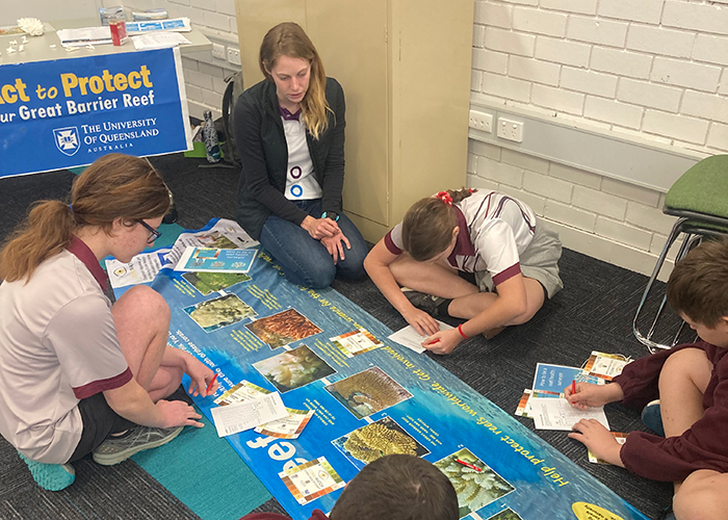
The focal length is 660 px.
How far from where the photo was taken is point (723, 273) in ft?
5.20

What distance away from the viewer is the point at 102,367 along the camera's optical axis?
162 cm

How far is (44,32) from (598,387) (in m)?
3.38

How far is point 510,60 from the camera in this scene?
3.02m

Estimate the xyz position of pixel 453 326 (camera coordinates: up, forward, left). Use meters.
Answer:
(-0.26, 2.59, -0.35)

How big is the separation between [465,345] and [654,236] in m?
1.03

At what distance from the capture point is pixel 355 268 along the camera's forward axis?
289 cm

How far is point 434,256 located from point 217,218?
1.60 metres

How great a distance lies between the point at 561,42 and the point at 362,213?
46.4 inches

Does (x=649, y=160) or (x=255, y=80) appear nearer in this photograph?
(x=649, y=160)

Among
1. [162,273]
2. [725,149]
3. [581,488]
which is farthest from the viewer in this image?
[162,273]

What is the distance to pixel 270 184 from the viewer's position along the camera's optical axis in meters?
2.99

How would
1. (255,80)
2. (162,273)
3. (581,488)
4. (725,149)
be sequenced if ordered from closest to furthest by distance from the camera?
(581,488)
(725,149)
(162,273)
(255,80)

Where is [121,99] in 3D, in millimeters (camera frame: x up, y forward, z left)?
(792, 3275, 1196)

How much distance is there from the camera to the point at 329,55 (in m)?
3.05

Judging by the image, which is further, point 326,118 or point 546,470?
point 326,118

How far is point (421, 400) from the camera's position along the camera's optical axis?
2168 millimetres

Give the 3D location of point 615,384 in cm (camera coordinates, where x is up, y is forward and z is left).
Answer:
(-39, 207, -78)

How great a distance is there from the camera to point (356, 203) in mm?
3258

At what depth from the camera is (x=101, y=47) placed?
3.31 meters

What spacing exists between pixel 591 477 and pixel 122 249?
142 cm

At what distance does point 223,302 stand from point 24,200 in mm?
1723
